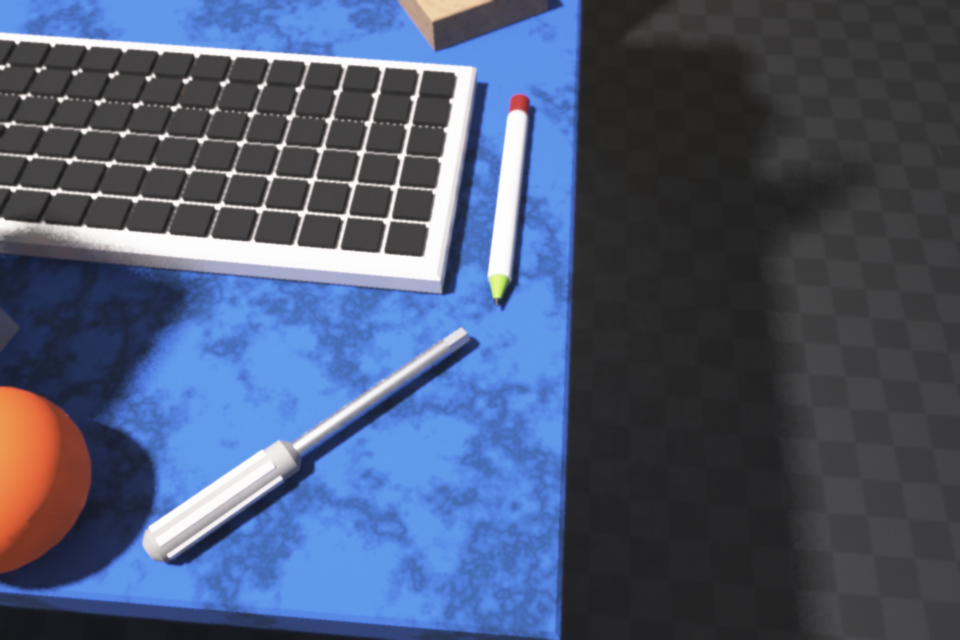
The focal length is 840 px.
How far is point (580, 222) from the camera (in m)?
1.151
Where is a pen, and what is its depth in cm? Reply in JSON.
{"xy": [509, 197], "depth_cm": 38.1}
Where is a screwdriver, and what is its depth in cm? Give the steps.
Position in the image: (277, 463)
Endpoints: (147, 552), (466, 333)
Size in pixels = √((466 - 147)² + (552 - 333)²) = 387 px
Actual size ≈ 14.3 cm
Depth = focal length × actual size / size in pixels = 840 × 14.3 / 387 = 31.0 cm
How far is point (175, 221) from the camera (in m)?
0.367
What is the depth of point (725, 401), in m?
1.007
